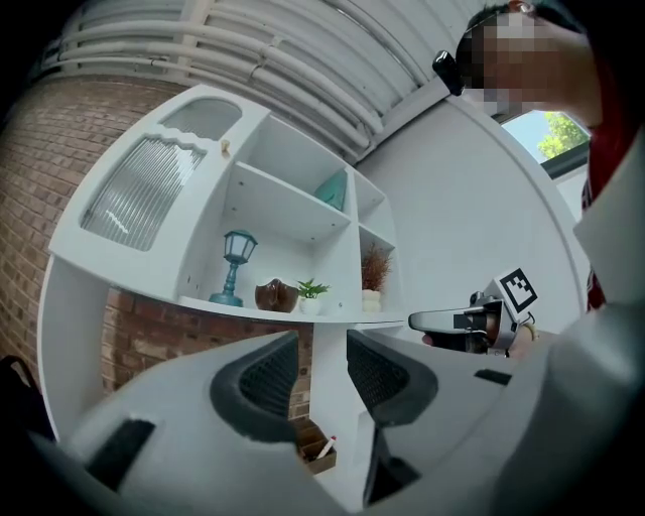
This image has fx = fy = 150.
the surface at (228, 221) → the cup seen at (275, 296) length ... 0.367 meters
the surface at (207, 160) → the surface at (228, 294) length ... 0.293 meters
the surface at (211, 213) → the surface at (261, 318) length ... 0.249 meters
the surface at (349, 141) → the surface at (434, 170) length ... 0.713 meters
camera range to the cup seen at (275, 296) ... 0.297 meters
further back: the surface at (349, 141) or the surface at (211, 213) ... The surface at (349, 141)
